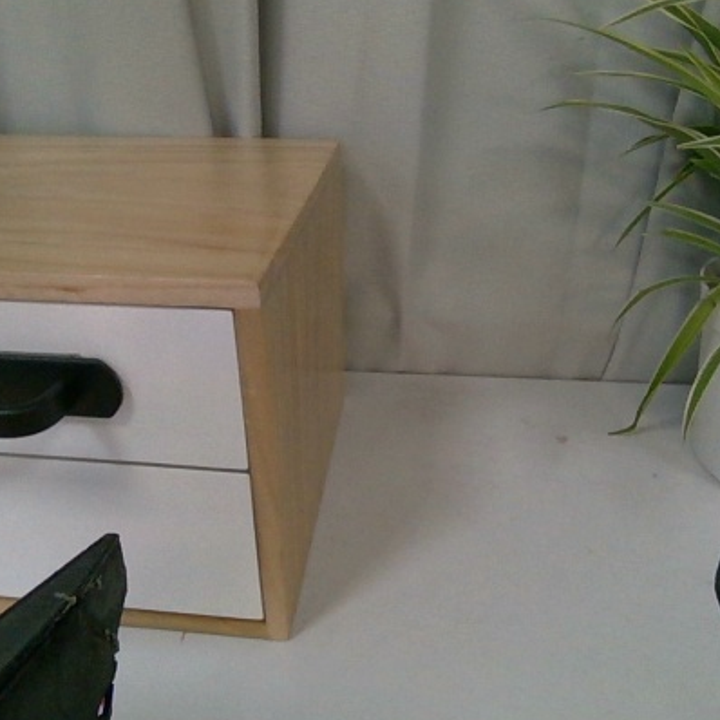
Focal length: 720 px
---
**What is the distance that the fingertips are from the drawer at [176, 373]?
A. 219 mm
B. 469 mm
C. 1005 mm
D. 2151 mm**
A

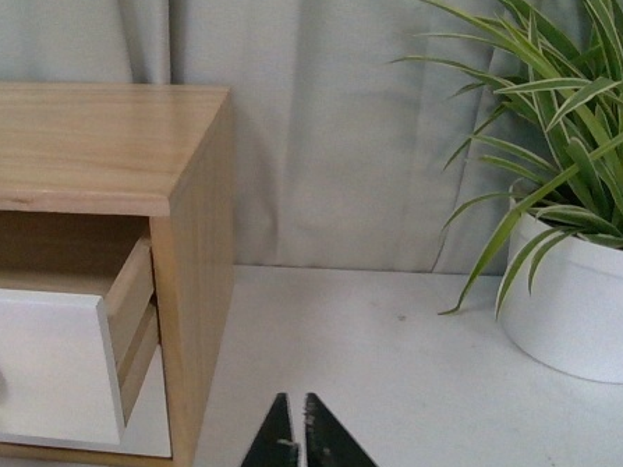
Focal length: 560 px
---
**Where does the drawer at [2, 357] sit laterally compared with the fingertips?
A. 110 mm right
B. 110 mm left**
B

